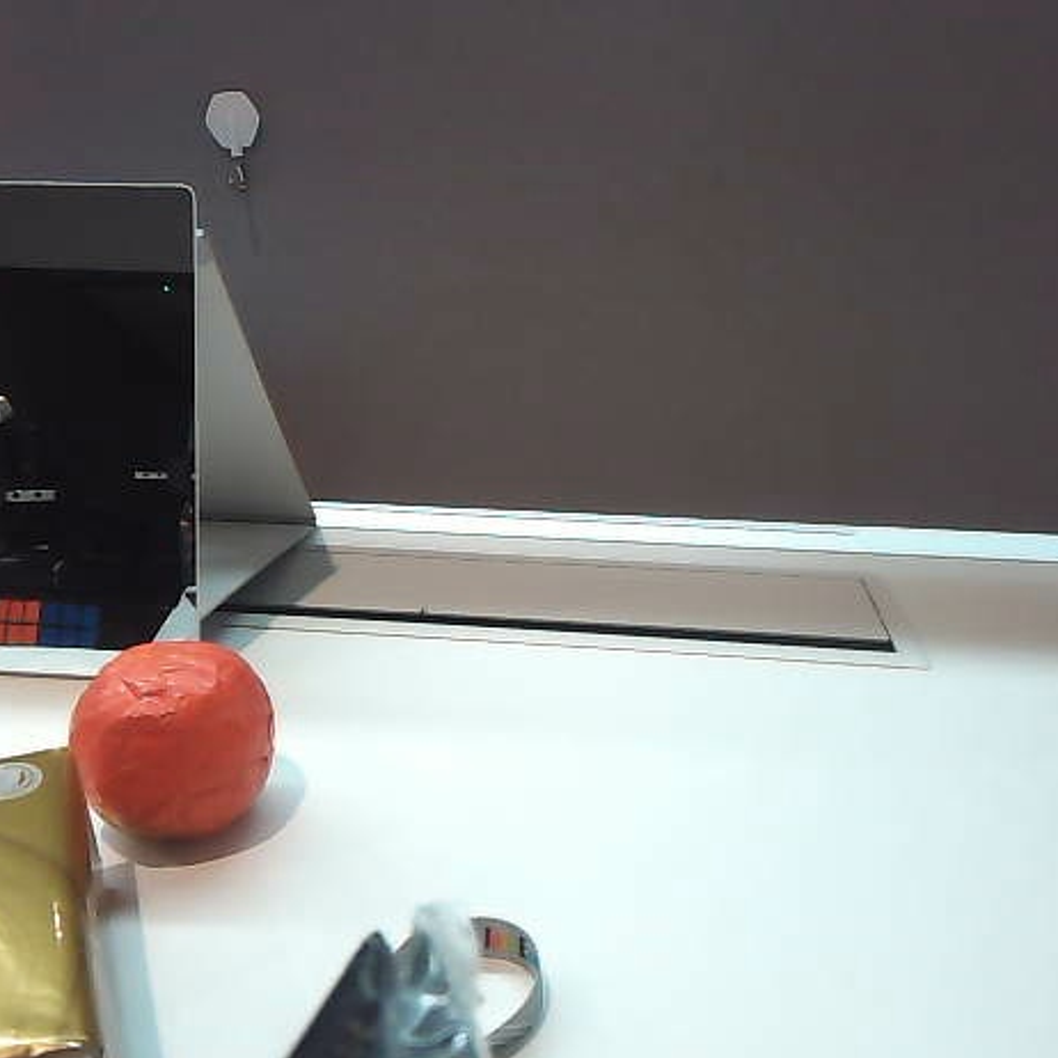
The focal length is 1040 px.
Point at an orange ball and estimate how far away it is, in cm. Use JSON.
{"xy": [175, 720], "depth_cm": 36.0}
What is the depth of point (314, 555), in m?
0.651
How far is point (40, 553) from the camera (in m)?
0.507
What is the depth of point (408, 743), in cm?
45.6
